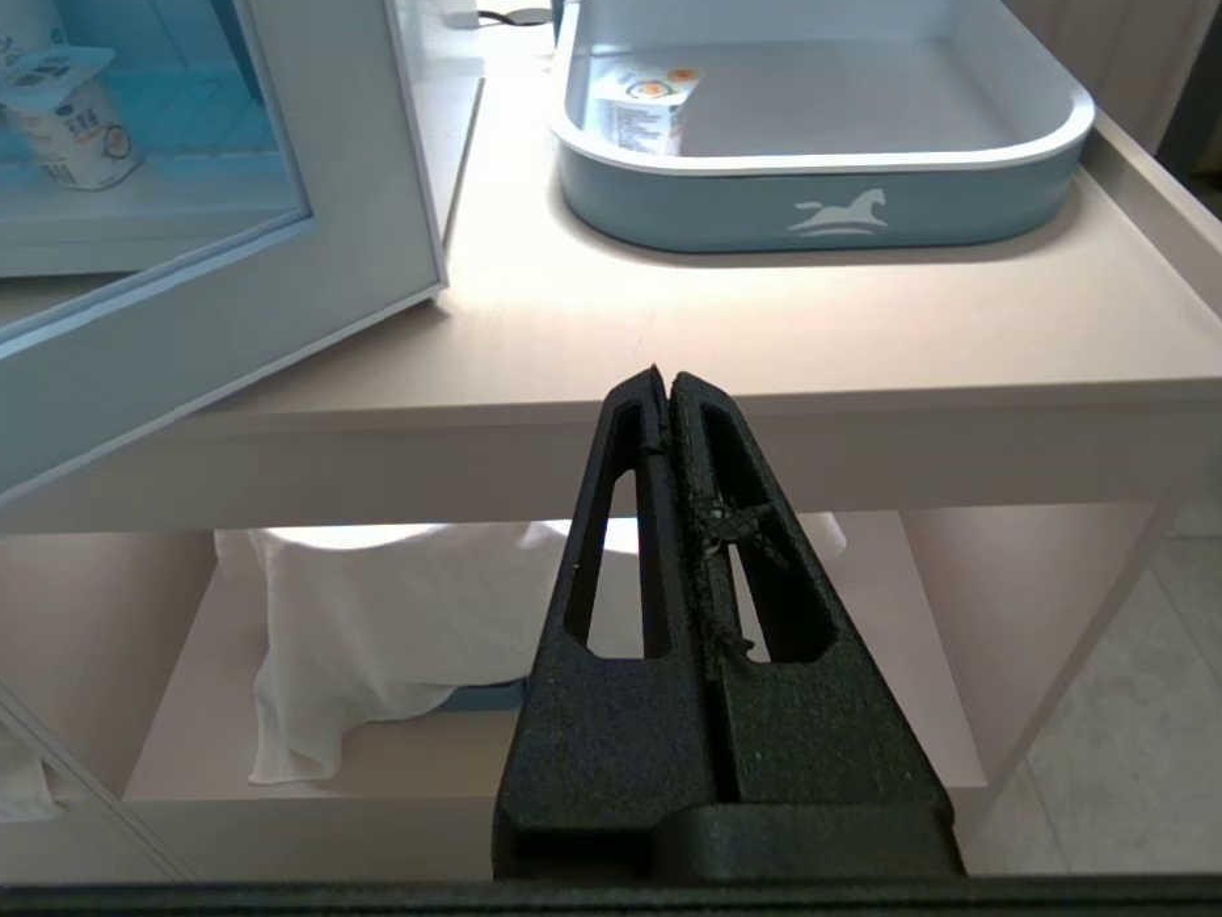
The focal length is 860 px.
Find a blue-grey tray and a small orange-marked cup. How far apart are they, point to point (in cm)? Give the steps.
Blue-grey tray: pixel (816, 210), depth ≈ 50.2 cm
Small orange-marked cup: pixel (650, 109), depth ≈ 54.0 cm
Offset in the image plane ≈ 12.0 cm
Depth offset = 54.0 − 50.2 = 3.8 cm
Total distance = √(offset in the image plane² + depth offset²) = √(12.0² + 3.8²) = 12.6 cm
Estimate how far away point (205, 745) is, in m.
0.840
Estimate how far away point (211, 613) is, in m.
0.938
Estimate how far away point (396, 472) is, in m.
0.472
